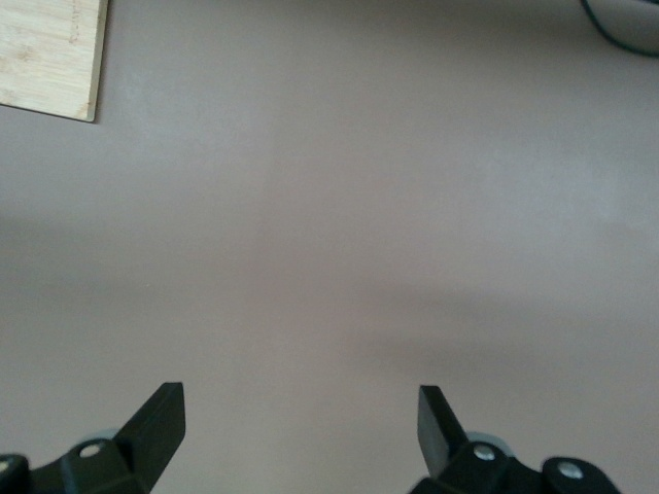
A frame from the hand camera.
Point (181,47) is 0 cm above the tabletop.
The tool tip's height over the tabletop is 39 cm.
